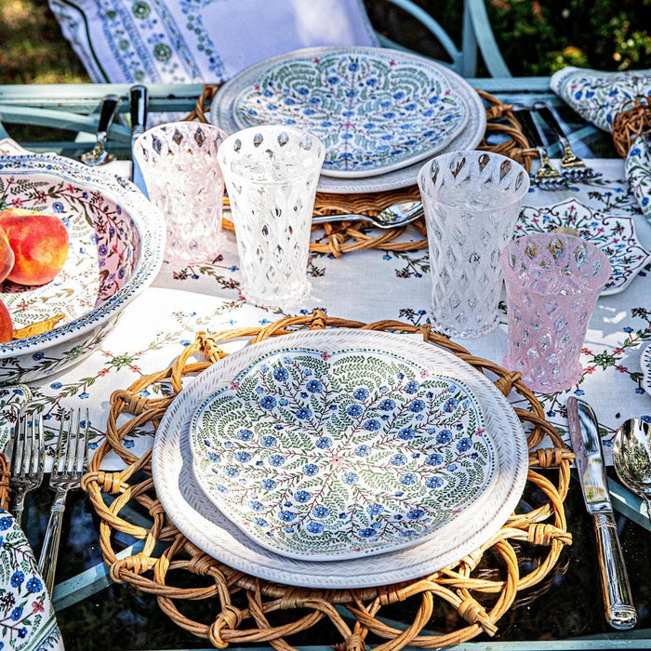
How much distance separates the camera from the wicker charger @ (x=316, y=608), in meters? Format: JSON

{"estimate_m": 0.852}

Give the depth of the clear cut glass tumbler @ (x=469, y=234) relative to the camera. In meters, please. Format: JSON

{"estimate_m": 1.073}

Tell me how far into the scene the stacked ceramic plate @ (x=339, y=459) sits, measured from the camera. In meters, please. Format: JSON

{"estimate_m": 0.973}

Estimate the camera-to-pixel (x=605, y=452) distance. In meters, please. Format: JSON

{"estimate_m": 0.992}

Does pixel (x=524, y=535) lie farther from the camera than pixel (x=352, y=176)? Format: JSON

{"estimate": false}

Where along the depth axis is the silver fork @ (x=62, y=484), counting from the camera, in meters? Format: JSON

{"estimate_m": 0.960}

